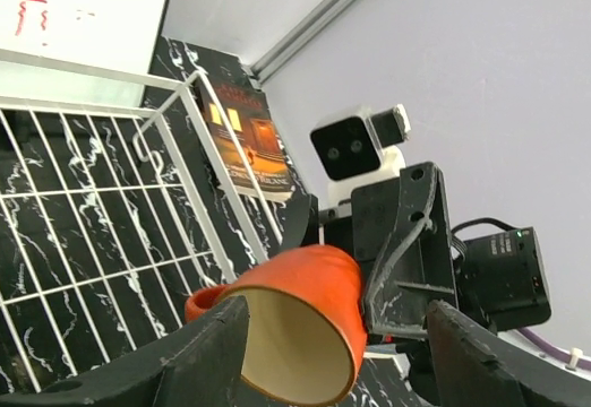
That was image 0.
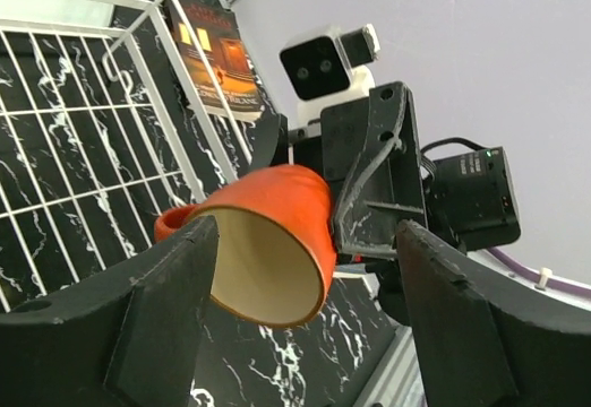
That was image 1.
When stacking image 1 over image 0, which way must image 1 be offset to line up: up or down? down
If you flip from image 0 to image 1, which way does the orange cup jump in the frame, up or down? up
